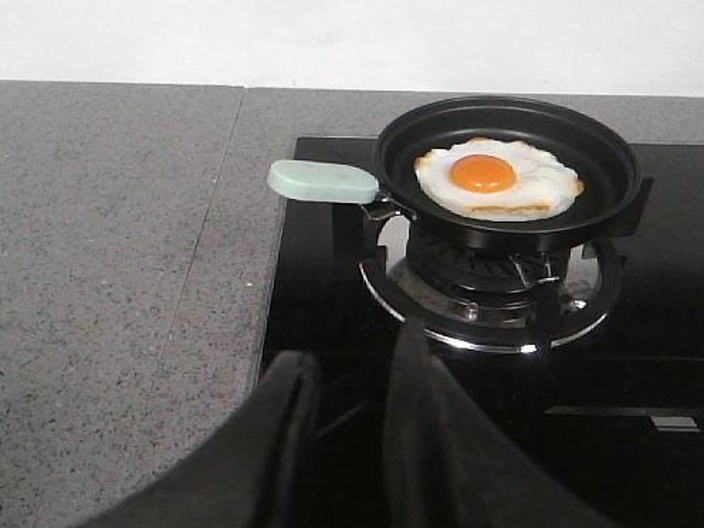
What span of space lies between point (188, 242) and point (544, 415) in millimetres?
274

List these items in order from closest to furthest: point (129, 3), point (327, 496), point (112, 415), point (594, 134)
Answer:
1. point (327, 496)
2. point (112, 415)
3. point (594, 134)
4. point (129, 3)

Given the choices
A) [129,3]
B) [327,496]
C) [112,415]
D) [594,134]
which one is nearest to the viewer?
[327,496]

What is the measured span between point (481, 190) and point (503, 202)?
1.5 centimetres

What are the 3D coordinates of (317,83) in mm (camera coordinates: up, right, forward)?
(179, -34, 687)

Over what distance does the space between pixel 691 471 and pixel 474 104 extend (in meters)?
0.271

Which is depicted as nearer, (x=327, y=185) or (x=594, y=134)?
(x=327, y=185)

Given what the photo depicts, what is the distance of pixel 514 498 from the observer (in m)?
0.075

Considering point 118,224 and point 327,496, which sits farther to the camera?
point 118,224

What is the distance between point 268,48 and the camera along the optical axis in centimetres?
66.5

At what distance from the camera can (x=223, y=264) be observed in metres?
0.491

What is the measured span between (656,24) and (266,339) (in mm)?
474

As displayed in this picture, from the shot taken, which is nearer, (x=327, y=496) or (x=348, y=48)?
(x=327, y=496)

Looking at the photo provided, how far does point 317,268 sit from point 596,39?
370mm

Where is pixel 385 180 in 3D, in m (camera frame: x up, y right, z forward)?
(0.050, 0.020, 0.421)

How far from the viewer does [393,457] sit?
11.7 cm

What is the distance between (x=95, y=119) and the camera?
63.9 cm

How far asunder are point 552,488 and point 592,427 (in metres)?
0.331

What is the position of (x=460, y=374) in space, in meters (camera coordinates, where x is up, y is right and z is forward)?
(-0.065, 0.064, 0.413)

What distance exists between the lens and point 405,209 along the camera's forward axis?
0.411 meters

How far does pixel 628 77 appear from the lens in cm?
67.3

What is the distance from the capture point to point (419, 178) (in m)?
0.456

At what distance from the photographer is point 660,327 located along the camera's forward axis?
1.449 ft
